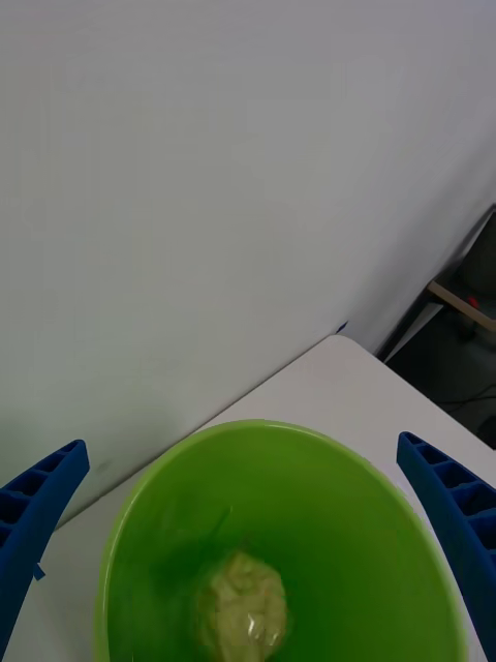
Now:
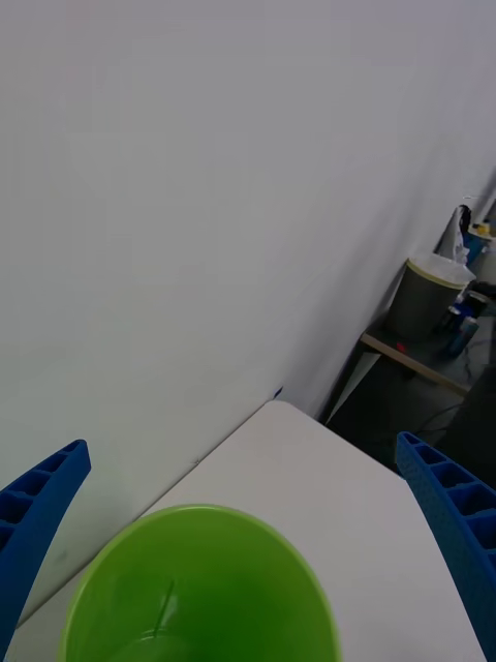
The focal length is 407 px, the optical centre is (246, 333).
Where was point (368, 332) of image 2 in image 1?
[437, 280]
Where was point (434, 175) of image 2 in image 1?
out of view
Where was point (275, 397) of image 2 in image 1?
[338, 332]
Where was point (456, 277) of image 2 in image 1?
out of view
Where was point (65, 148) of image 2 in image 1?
out of view
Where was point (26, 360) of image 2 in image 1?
[77, 197]
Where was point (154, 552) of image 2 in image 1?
[215, 472]
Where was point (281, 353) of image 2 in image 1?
[356, 280]
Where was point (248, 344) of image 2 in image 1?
[327, 259]
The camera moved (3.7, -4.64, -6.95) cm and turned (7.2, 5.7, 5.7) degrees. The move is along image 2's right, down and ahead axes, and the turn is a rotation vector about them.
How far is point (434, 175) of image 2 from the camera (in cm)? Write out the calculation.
Same point in image 1: out of view, so can't triangulate
Depth by eye ≈ 99.4 cm
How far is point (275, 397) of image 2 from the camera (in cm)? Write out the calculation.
Same point in image 1: (338, 332)
Lens distortion: small
With the camera's turn undone = (338, 332) rotated by (-7.2, -5.7, -5.7) degrees = (299, 376)
Disparity in x = 299 - 275 = 24 px
Pixels from centre = 299 - 246 = 53 px
Depth = (focal length · move right - pixels from centre · move ahead) / disparity = (407 · 3.7 - 53 · (-6.95)) / 24 = (1505.9 - (-368.35)) / 24 = 1874.25 / 24 = 78.1 cm
